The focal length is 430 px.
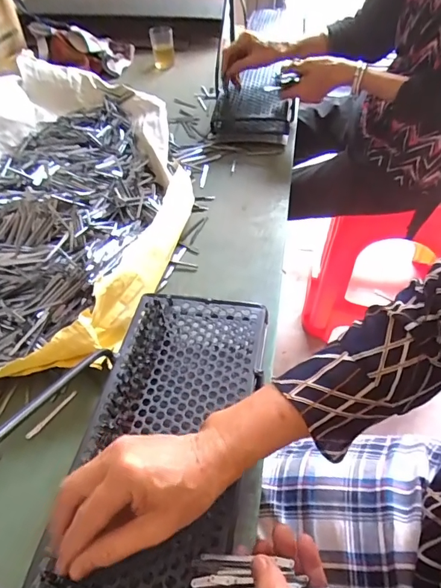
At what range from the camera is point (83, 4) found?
1.542 m

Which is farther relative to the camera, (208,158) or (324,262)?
(324,262)

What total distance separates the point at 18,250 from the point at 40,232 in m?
0.043

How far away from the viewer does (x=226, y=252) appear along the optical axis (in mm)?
648

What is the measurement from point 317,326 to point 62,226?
2.811 ft

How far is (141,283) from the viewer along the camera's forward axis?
1.825 feet

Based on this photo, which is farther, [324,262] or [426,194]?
[324,262]

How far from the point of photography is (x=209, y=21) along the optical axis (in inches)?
51.72

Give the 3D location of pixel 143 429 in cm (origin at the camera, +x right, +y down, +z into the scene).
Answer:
(-7.0, 12.4, 39.3)

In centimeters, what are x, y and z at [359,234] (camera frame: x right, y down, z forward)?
(32.1, -13.7, 99.1)

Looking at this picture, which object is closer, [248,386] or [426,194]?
[248,386]

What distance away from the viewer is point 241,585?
0.973 ft

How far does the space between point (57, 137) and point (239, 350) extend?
688 mm

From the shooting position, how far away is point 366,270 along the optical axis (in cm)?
156.8

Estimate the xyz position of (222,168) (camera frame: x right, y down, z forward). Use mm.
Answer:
(3, -235, 808)

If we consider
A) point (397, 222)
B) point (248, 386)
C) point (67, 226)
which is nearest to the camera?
point (248, 386)

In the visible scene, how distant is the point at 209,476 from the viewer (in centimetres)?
29.9

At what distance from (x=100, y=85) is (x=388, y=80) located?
0.629 meters

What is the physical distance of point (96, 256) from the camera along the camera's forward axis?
1.985 ft

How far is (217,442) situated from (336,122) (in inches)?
41.40

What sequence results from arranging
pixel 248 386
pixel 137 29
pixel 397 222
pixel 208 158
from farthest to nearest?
pixel 137 29
pixel 397 222
pixel 208 158
pixel 248 386

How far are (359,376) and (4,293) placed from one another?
1.557ft

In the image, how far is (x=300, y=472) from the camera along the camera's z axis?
460 millimetres
